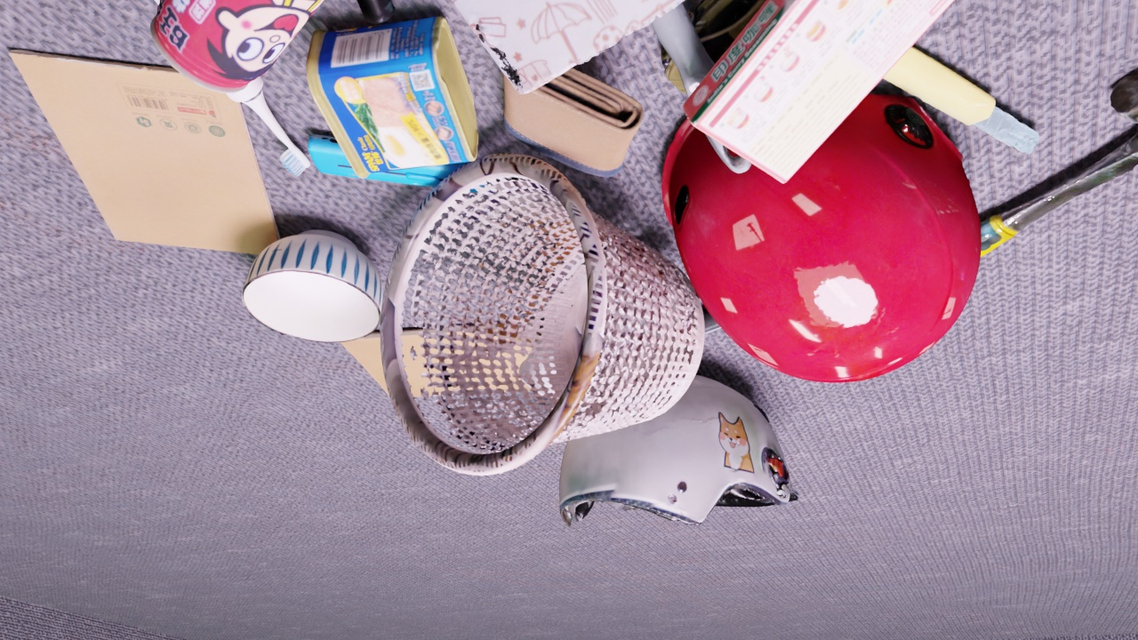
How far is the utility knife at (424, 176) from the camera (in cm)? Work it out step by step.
Edge pixels: (308, 137), (457, 170)
Actual size across the view ≈ 11.7 cm
Size in the image = √((457 - 308)² + (170 - 137)²) = 153 px
Focal length ≈ 820 px
Distance = focal length × actual size / size in the image = 820 × 11.7 / 153 = 62.7 cm
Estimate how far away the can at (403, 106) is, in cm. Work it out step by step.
Edge pixels: (315, 103), (468, 81)
Actual size across the view ≈ 10.2 cm
Size in the image = √((468 - 315)² + (103 - 81)²) = 155 px
Distance = focal length × actual size / size in the image = 820 × 10.2 / 155 = 54.0 cm
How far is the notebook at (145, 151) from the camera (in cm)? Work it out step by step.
Edge pixels: (11, 51), (278, 236)
Actual size across the view ≈ 25.5 cm
Size in the image = √((278 - 11)² + (236 - 51)²) = 325 px
Distance = focal length × actual size / size in the image = 820 × 25.5 / 325 = 64.3 cm
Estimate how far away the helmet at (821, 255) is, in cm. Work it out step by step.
Edge pixels: (667, 217), (980, 219)
Actual size across the view ≈ 22.1 cm
Size in the image = √((980 - 667)² + (219 - 217)²) = 313 px
Distance = focal length × actual size / size in the image = 820 × 22.1 / 313 = 57.9 cm
